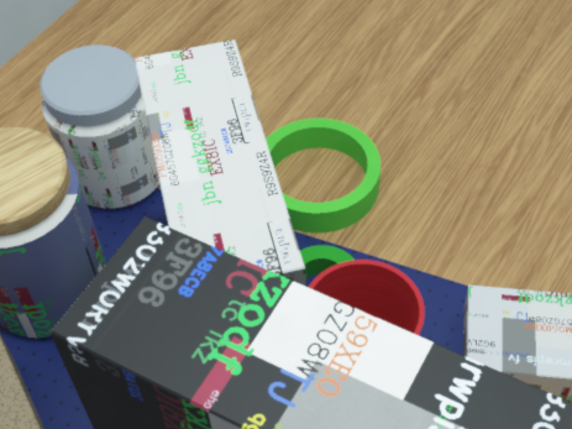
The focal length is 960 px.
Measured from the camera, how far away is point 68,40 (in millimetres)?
856

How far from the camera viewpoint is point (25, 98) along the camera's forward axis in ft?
2.665

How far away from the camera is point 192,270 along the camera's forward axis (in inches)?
13.47

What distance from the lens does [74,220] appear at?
1.971ft

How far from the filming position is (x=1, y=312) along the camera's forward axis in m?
0.639

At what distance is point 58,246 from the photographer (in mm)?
597

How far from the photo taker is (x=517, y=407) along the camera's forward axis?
303 millimetres

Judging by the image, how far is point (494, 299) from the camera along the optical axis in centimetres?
63.0

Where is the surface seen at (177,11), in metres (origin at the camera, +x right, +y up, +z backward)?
(-0.099, 0.184, -0.874)

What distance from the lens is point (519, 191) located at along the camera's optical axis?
0.727m
